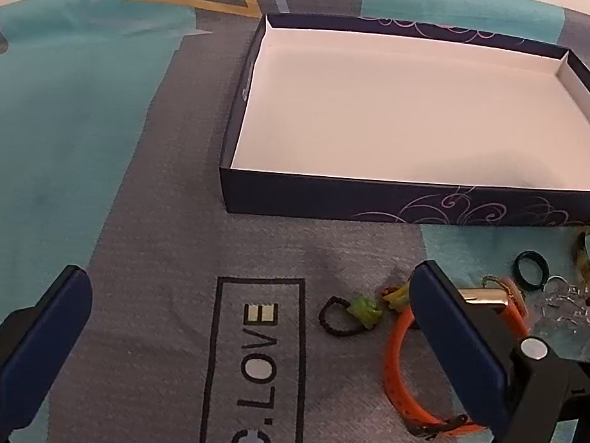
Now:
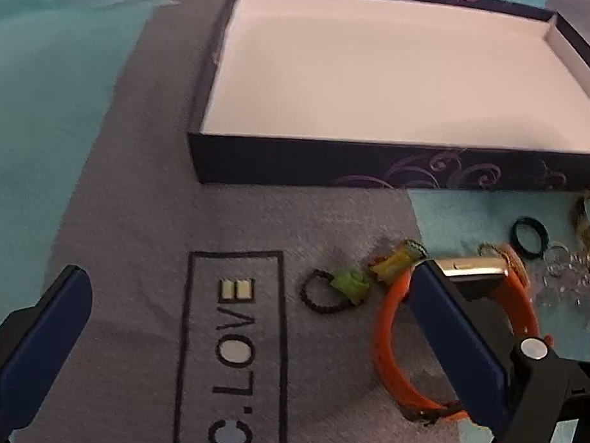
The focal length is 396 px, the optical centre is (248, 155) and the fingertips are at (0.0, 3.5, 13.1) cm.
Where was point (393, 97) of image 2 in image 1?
[408, 135]
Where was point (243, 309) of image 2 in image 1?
[266, 331]
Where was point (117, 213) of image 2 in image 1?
[149, 239]
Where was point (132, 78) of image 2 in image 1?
[162, 108]
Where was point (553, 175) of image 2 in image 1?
[556, 212]
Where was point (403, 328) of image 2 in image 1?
[411, 351]
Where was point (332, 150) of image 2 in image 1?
[352, 187]
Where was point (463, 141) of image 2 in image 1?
[472, 181]
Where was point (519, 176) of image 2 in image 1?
[523, 213]
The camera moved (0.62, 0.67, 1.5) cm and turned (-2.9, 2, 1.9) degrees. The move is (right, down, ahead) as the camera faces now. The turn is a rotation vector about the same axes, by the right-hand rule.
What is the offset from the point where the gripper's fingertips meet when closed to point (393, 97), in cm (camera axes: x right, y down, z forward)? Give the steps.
In image 1: (408, 135)
Lens distortion: too large to triangulate
Depth ≈ 22.7 cm
Right of the camera ≈ 8.8 cm
Down from the camera ≈ -3.5 cm
From the fingertips = (right, down, depth) - fingertips = (8.8, -3.5, 22.7) - (0.0, 3.5, 13.1) = (8.8, -7.0, 9.6) cm
Between the fingers? no
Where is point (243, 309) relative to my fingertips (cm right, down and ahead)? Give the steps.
In image 1: (266, 331)
Lens distortion: too large to triangulate
Depth ≈ 14.4 cm
Right of the camera ≈ -0.2 cm
Down from the camera ≈ 5.9 cm
From the fingertips = (right, down, depth) - fingertips = (-0.2, 5.9, 14.4) - (0.0, 3.5, 13.1) = (-0.2, 2.4, 1.3) cm
Between the fingers? no
